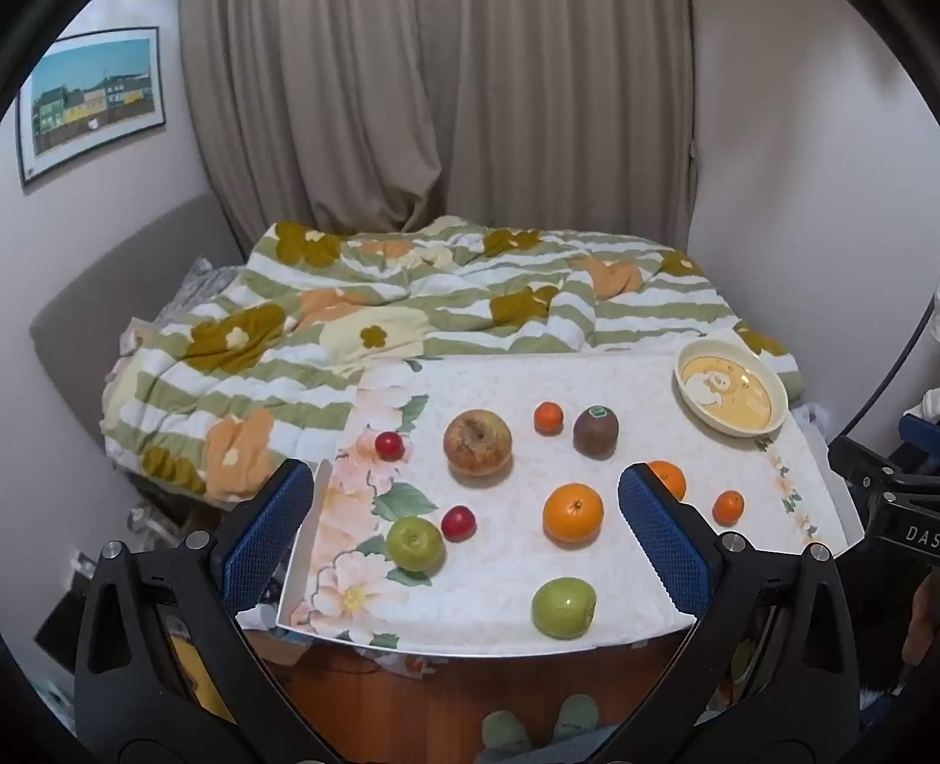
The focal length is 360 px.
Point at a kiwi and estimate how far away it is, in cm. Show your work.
Position in the image: (595, 428)
Edge pixels: (590, 457), (600, 405)
Size in the image = sqrt((600 - 590)^2 + (457 - 405)^2) = 53 px
Real size ≈ 6.0 cm
Depth = focal length * real size / size in the image = 360 * 6.0 / 53 = 40.8 cm
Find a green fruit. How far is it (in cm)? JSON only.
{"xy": [563, 603], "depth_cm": 23.1}
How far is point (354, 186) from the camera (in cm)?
129.0
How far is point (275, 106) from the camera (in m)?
1.053
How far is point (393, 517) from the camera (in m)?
0.349
